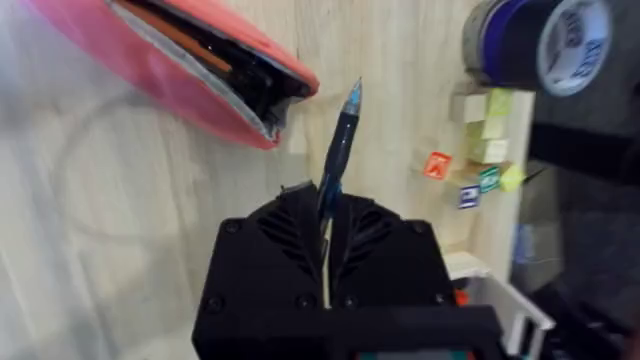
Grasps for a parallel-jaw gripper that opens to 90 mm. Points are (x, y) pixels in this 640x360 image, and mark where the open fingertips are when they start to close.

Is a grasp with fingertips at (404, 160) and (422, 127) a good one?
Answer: No

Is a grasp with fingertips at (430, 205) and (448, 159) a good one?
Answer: No

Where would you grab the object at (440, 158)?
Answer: [[419, 177], [434, 143]]

